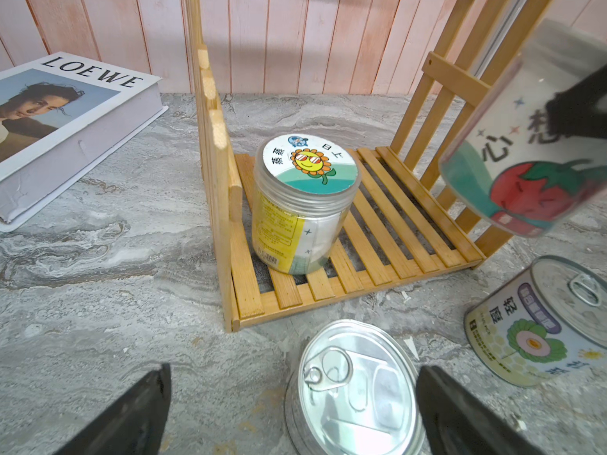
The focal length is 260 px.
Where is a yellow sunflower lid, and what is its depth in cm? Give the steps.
Location: (309, 163)
Edge pixels: (263, 148), (356, 179)
Apparent size = √((356 - 263)² + (179 - 148)²) = 98 px
True size ≈ 7.4 cm
Distance = focal length × true size / apparent size = 260 × 7.4 / 98 = 19.6 cm
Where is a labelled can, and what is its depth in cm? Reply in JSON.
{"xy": [556, 322], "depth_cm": 18.2}
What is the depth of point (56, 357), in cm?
18.7
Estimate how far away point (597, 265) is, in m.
0.347
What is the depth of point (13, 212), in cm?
24.3
